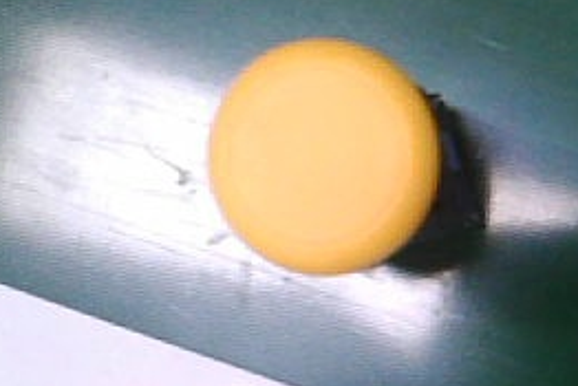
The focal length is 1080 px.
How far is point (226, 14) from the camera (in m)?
0.246
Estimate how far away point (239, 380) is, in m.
0.324
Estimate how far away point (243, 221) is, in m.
0.130
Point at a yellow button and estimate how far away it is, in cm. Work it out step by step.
Position in the image: (323, 146)
Edges: (325, 38), (325, 272)
Size in the image = 272 − 38 = 234 px
True size ≈ 2.8 cm
Depth = focal length × true size ÷ size in the image = 1080 × 2.8 ÷ 234 = 12.9 cm
